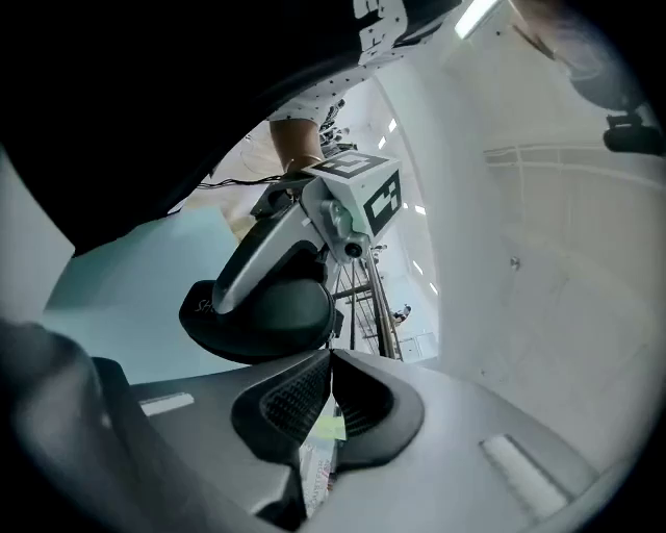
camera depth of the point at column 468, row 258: 8.2ft
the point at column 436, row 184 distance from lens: 7.2ft
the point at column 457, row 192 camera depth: 6.9ft
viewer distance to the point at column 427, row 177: 7.2ft
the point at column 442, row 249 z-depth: 8.9ft
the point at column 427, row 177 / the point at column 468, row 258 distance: 5.7ft
